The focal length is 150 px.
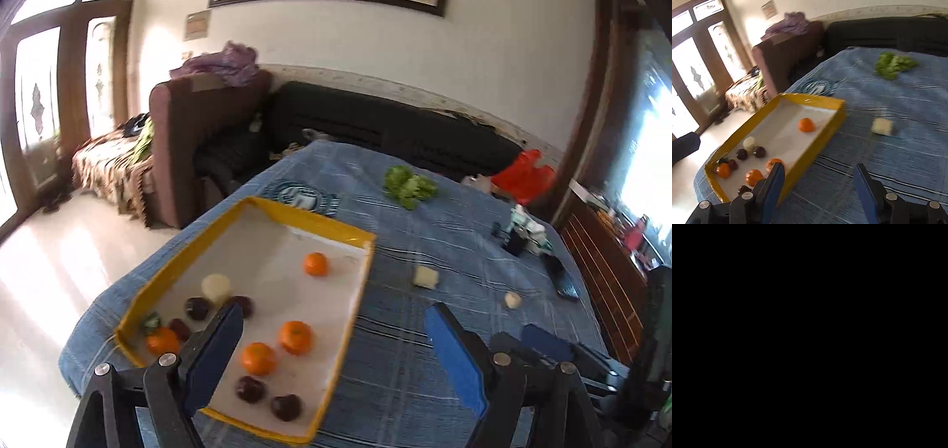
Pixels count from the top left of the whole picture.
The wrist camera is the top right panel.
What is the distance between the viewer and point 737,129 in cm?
37.6

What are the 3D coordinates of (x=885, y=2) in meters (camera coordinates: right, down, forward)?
(0.744, -1.165, 1.149)

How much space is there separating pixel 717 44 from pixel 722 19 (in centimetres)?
59.2

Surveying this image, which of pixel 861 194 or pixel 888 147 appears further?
pixel 888 147

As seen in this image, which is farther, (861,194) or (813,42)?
(813,42)

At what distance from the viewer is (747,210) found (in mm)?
60

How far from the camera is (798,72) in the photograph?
1.442 metres

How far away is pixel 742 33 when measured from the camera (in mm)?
2783

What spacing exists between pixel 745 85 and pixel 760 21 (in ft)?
4.081

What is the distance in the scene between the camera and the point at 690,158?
1916 millimetres

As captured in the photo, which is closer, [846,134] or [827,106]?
[846,134]

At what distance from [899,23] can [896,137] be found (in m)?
1.360

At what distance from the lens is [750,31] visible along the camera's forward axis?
8.567 feet

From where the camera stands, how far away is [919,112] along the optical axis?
0.894 ft

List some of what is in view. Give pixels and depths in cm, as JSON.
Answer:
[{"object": "blue cloth", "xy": [908, 178], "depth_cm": 18.2}, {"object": "pale chunk", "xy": [882, 126], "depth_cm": 25.9}]

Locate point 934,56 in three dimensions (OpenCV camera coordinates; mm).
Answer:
(495, -243, 438)

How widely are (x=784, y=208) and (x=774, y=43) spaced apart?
4.570 feet

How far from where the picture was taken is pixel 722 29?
2.497 metres
